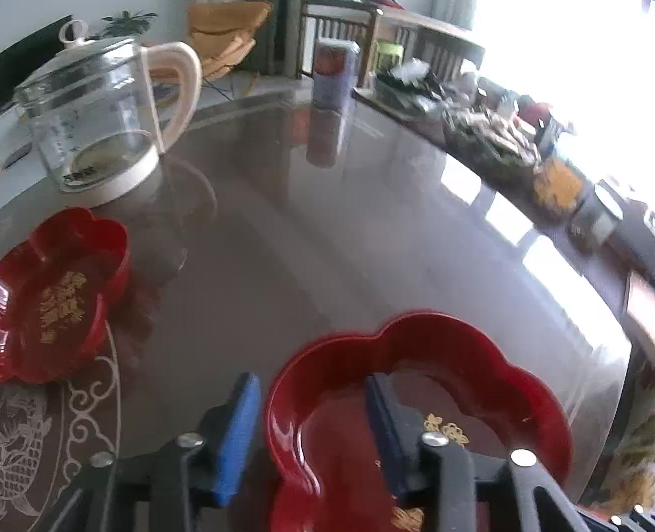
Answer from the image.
> Which one's further back, the can at (334, 71) or the red flower-shaped plate at (481, 384)?
the can
> What's the camera's distance to the glossy brown table at (306, 240), in inches?
10.9 inches
> Can you estimate how far the can at (334, 71) is from the red flower-shaped plate at (481, 384), in inches?
18.6 inches
> Find the depth of the point at (84, 388). (Unit: inches)
6.3 inches
> Where along the depth axis is the point at (275, 80), counting from the camera, in inches?
78.6 inches
> Depth-wise, the point at (330, 441) or the point at (501, 173): which comes first?
the point at (330, 441)
> how far away is the point at (331, 325) from the camera in this shot
(Unit: inches)
8.9 inches
